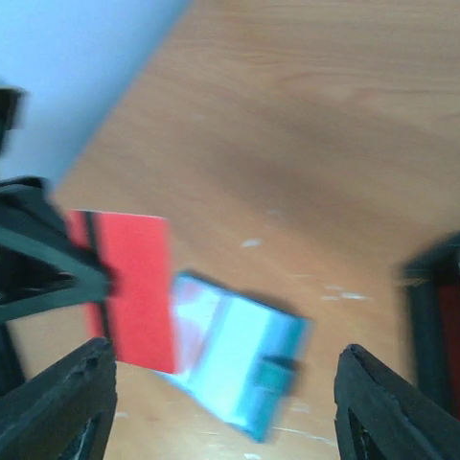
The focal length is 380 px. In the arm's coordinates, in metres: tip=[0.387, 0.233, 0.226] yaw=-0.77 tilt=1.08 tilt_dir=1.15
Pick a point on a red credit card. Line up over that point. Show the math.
Red credit card: pixel (129, 243)
Going straight down, the gripper lands at: (402, 400)
Error right in the image ≈ -0.072 m
Error up in the image ≈ 0.061 m
Image right, in the arm's axes = (cos(yaw), sin(yaw)) = (cos(-0.77), sin(-0.77)) = (0.718, -0.696)
Image up, in the arm's axes = (-sin(yaw), cos(yaw)) = (0.696, 0.718)
Move = error right · image right + error up · image up = -0.072 · (0.718, -0.696) + 0.061 · (0.696, 0.718) = (-0.009, 0.094) m
Target = tip + move = (0.387, 0.233) + (-0.009, 0.094) = (0.378, 0.327) m
Distance to move = √((-0.009)² + 0.094²) = 0.094 m
Lined up to begin with (within 0.02 m)? 0.094 ≥ 0.02, so no
